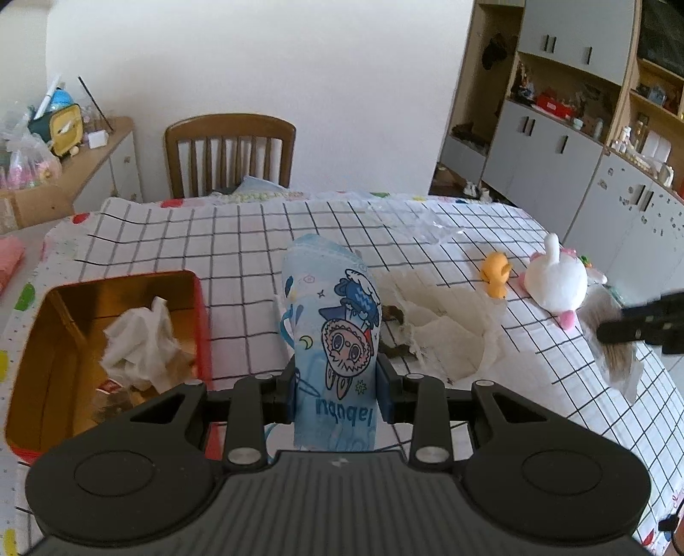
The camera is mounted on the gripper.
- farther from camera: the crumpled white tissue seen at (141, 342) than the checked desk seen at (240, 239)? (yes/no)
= No.
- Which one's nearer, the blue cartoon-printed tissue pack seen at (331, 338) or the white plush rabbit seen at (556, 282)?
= blue cartoon-printed tissue pack
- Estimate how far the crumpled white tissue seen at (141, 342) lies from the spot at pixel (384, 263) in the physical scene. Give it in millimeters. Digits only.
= 321
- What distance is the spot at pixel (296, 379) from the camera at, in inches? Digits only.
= 4.7
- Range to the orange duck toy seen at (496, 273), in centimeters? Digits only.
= 42.6
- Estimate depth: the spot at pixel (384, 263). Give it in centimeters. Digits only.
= 44.1
